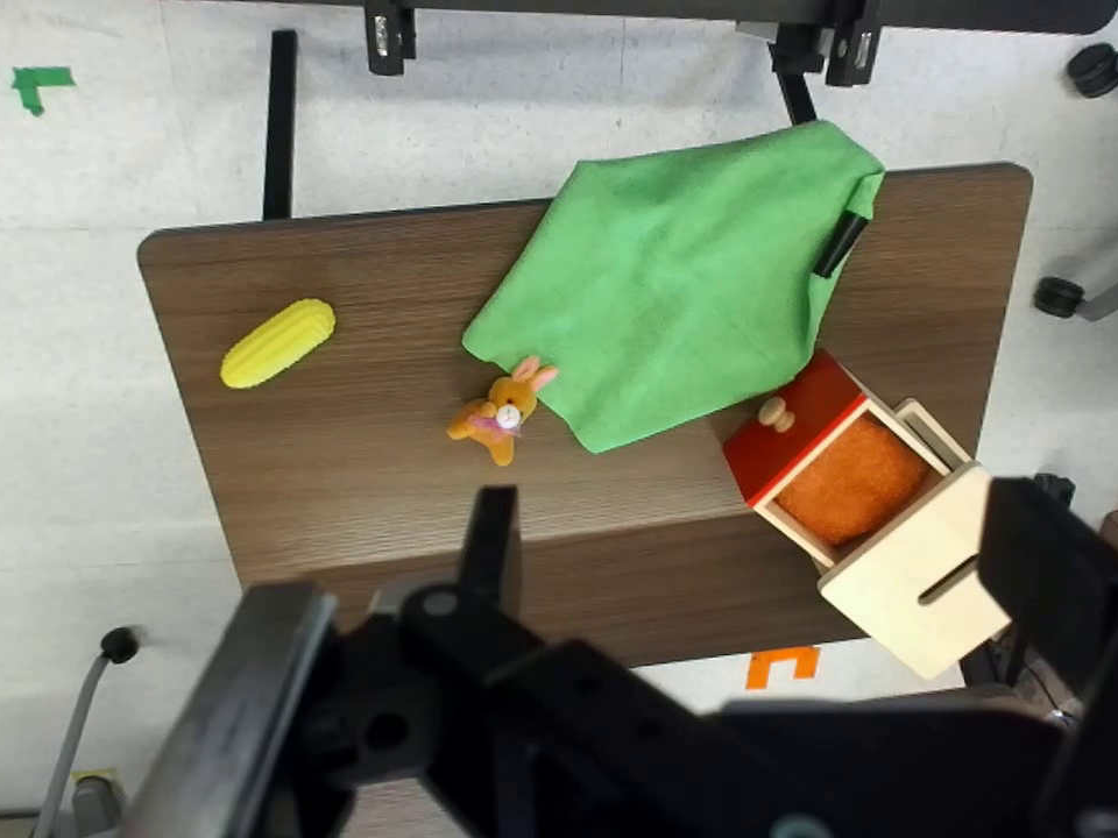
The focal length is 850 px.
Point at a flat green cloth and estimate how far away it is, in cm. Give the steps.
Position in the image: (669, 291)
Edge pixels: (575, 437), (781, 129)
Size in pixels = √((781 − 575)² + (437 − 129)²) = 371 px
Real size ≈ 26.6 cm
Depth = focal length × real size / size in pixels = 850 × 26.6 / 371 = 60.9 cm
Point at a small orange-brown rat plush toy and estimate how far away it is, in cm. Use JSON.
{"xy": [490, 423], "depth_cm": 63.4}
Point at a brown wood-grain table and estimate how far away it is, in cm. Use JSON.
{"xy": [365, 477], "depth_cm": 67.0}
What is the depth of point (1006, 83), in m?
1.239
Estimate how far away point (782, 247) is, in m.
0.595
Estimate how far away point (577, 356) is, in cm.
63.4
